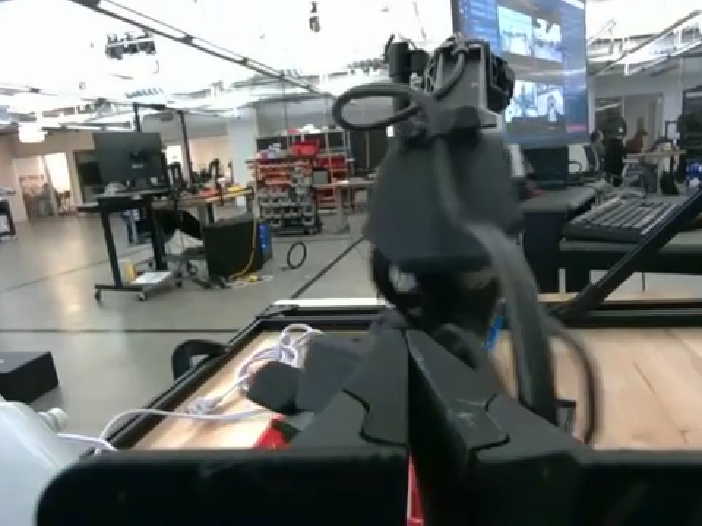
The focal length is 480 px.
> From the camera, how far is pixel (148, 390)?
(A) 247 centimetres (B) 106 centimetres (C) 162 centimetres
A
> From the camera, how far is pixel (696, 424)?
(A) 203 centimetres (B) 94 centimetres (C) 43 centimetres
C
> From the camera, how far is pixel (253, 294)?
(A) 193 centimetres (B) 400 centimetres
B
